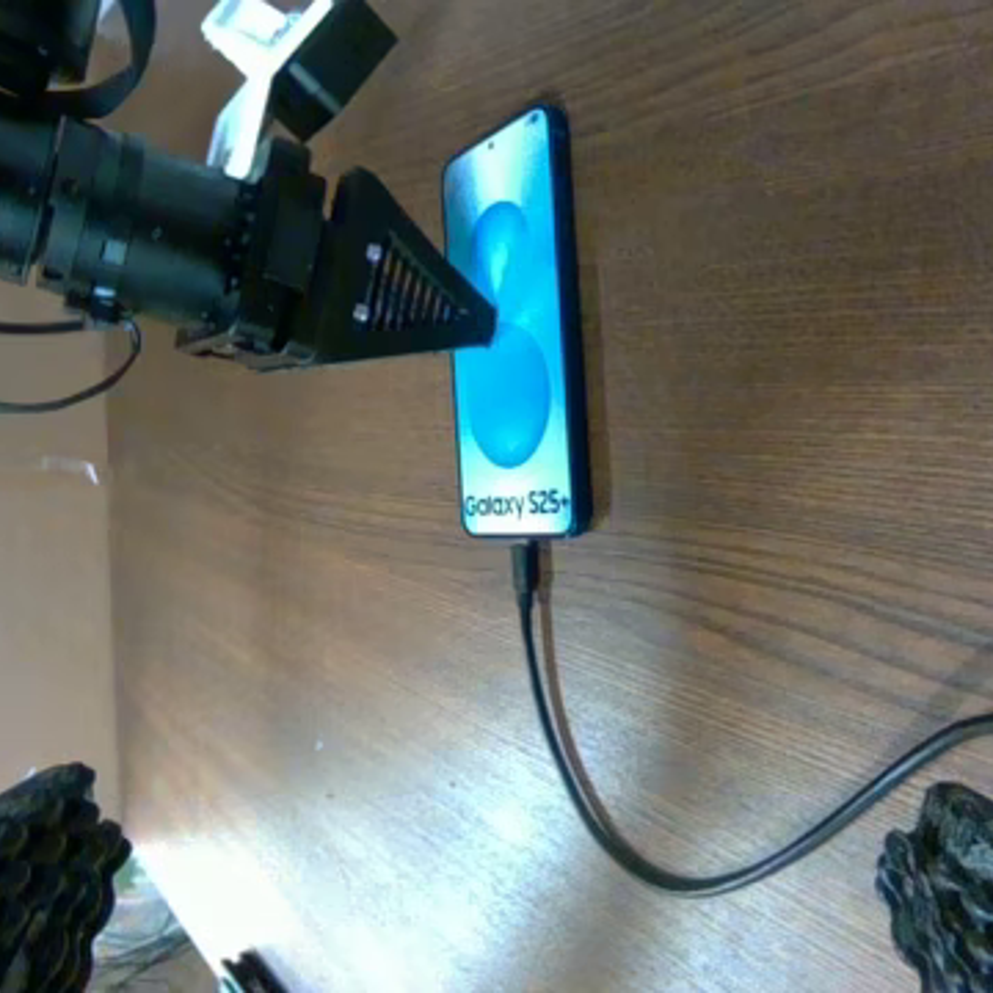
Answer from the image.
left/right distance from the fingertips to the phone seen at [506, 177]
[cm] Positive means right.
-0.5
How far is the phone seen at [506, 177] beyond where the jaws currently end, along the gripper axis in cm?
29.1
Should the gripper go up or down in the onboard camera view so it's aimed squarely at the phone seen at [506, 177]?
up
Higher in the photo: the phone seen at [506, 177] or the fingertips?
the phone seen at [506, 177]
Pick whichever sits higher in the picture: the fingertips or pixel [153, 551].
pixel [153, 551]
